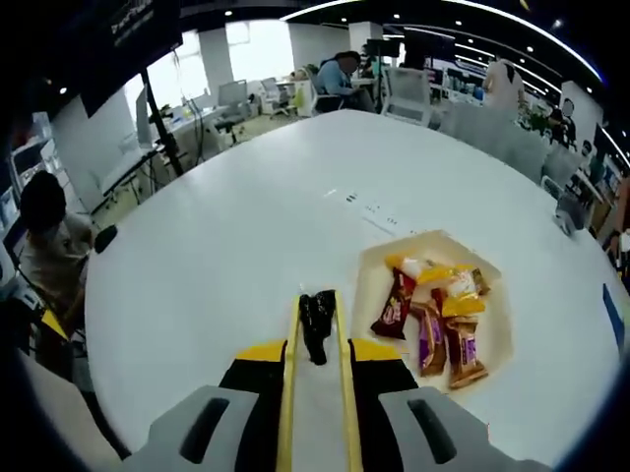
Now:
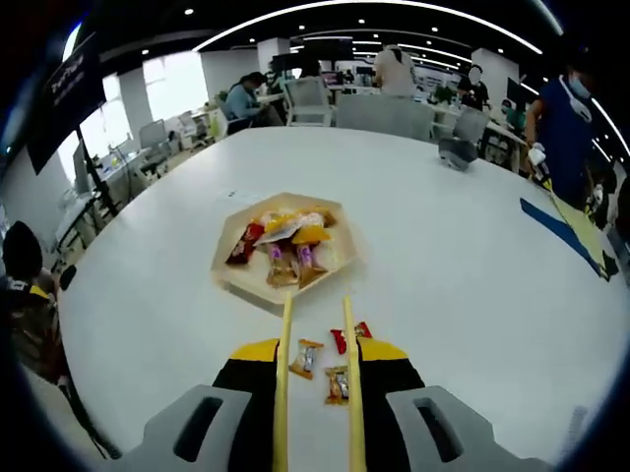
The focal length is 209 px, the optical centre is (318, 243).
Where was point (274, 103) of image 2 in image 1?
[366, 87]
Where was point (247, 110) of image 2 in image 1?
[340, 88]
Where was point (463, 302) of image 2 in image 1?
out of view
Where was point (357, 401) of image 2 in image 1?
on the gripper
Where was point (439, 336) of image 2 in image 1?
out of view
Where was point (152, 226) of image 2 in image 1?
[227, 210]
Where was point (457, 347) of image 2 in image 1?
out of view
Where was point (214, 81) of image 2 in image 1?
[301, 53]
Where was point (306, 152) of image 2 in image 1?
[433, 163]
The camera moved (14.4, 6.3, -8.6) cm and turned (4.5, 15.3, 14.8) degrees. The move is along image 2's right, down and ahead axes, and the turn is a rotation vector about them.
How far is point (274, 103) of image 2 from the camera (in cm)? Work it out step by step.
Same point in image 1: (366, 87)
Lens distortion: too large to triangulate
Estimated depth: about 322.2 cm
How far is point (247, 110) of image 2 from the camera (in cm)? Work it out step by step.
Same point in image 1: (340, 88)
Lens distortion: too large to triangulate
Estimated depth: about 185.4 cm
